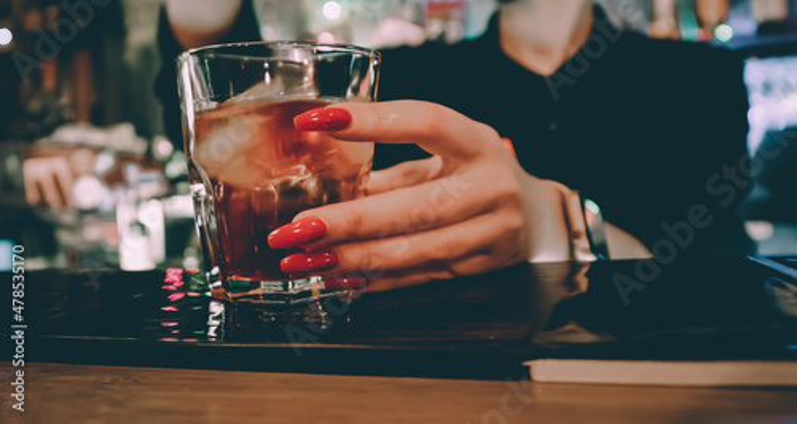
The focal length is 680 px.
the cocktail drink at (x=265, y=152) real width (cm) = 8.0
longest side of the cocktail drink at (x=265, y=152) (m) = 0.112
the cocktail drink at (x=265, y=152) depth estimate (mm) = 291
